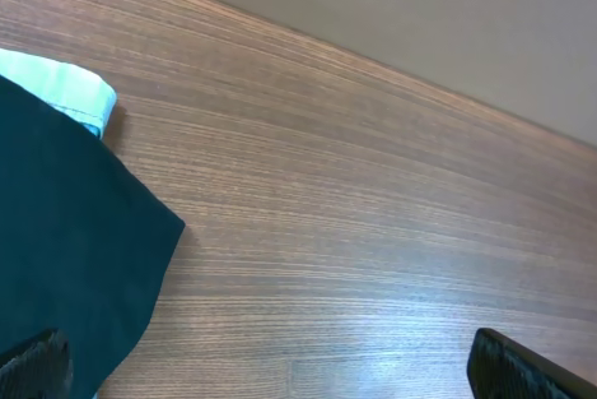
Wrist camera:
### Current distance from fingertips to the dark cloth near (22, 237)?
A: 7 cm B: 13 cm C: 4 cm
B

